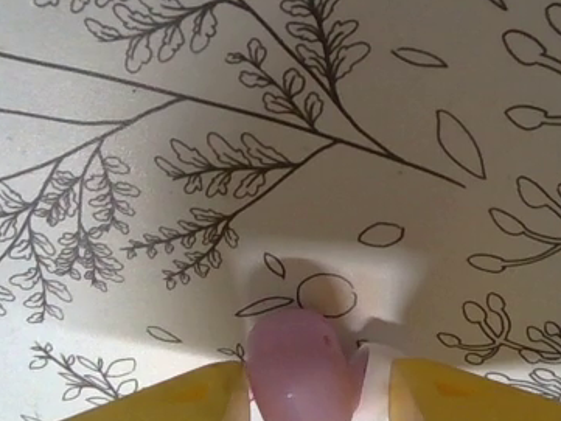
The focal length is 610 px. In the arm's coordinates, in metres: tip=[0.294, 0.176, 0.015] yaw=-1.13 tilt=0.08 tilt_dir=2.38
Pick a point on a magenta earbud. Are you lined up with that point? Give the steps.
Magenta earbud: pixel (303, 372)
Going straight down, the gripper lands at: (319, 387)
Offset right in the picture ≈ -0.002 m
Offset up in the picture ≈ 0.005 m
Picture right, in the arm's axes = (cos(yaw), sin(yaw)) = (cos(-1.13), sin(-1.13)) = (0.427, -0.904)
Picture up, in the arm's axes = (-sin(yaw), cos(yaw)) = (0.904, 0.427)
Move = offset right × picture right + offset up × picture up = -0.002 × (0.427, -0.904) + 0.005 × (0.904, 0.427) = (0.004, 0.004) m
Target = tip + move = (0.294, 0.176) + (0.004, 0.004) = (0.298, 0.180) m
Length of the move = √(0.004² + 0.004²) = 0.006 m
Lined up (within 0.02 m)? 0.006 < 0.02, so yes
